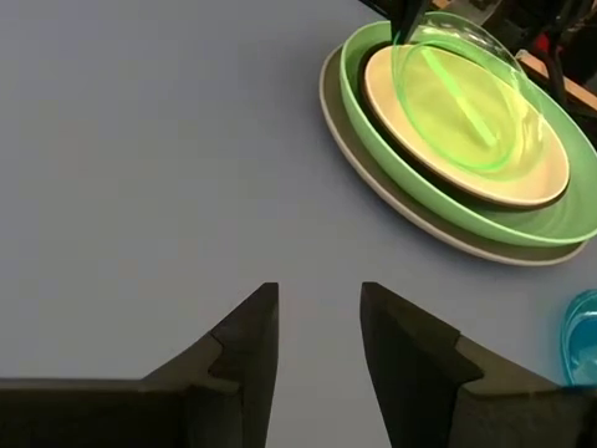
Prompt: How much farther forward along the gripper's pointing direction is the white plate at (544, 178) than the fingertips?
[A] 21.8 cm
[B] 32.8 cm
Response: [A]

Prompt: Quick one: lateral offset from the jaws to the light green plate at (576, 213)?
[A] 22.2 cm to the left
[B] 22.2 cm to the right
Response: [B]

Prompt: Would you say the grey plate at (378, 187) is less than 37 cm from the gripper's fingertips?
[A] No
[B] Yes
Response: [B]

Prompt: Is the white plate at (544, 178) on the left or right of the gripper as seen in the photo?
[A] right
[B] left
Response: [A]

Prompt: Distance the end effector must still advance to draw level with the light green plate at (576, 213)?
[A] 43.1 cm
[B] 20.4 cm
Response: [B]

